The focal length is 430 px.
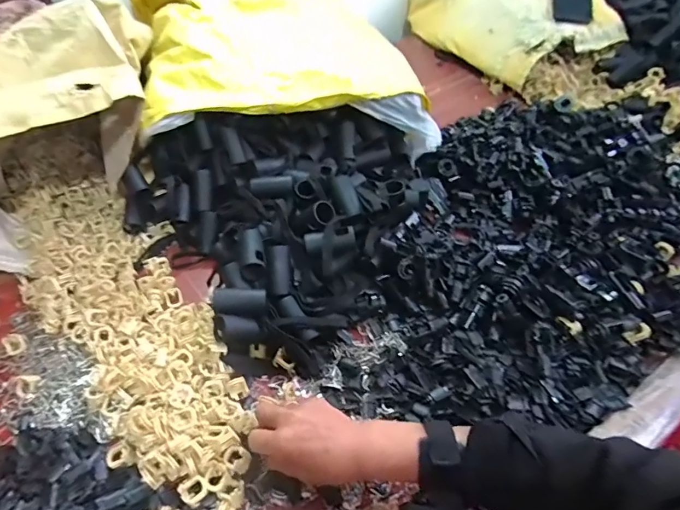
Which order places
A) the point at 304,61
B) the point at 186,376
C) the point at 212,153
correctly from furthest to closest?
the point at 304,61
the point at 212,153
the point at 186,376

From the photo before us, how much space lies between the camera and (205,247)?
1.989 feet

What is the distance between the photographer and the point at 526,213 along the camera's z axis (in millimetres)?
674

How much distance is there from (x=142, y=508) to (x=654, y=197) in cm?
76.9

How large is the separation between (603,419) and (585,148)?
0.429m

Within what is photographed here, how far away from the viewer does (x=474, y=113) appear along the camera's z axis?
0.892 m

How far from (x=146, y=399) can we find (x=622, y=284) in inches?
22.31

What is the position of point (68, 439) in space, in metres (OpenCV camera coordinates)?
(-0.281, 0.191, 0.406)

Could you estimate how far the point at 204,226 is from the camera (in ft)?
1.994

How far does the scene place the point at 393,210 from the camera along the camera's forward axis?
598mm

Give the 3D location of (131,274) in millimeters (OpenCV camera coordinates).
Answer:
(-298, 28, 573)

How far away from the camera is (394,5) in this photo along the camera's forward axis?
4.612 ft

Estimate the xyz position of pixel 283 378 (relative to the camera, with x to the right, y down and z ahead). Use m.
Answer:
(-0.069, 0.144, 0.492)

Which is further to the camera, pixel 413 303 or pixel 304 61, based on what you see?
pixel 304 61

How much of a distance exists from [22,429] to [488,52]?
106.0cm

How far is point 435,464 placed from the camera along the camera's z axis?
0.342m

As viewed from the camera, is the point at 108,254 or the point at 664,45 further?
the point at 664,45

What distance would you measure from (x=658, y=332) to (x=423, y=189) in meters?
0.323

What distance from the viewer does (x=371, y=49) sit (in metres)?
0.801

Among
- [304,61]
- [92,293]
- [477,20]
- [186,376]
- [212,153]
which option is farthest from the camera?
[477,20]

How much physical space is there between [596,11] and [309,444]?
109.5 cm

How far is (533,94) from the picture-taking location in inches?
36.89

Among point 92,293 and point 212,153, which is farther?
point 212,153
